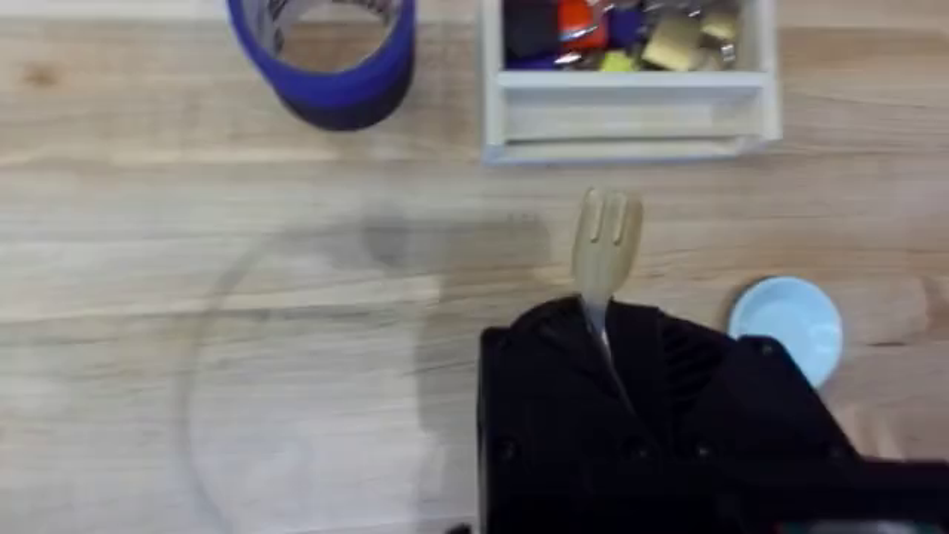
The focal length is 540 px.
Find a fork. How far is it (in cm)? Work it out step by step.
Pixel: (607, 254)
Endpoints: (570, 265), (627, 275)
Apparent span = sqrt((627 - 570)^2 + (275 - 265)^2) = 58 px
Physical span ≈ 2.0 cm
Depth = focal length * physical span / apparent span = 540 * 2.0 / 58 = 18.6 cm
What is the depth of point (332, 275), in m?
0.341
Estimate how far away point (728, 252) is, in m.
0.370
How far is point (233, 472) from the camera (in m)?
0.327
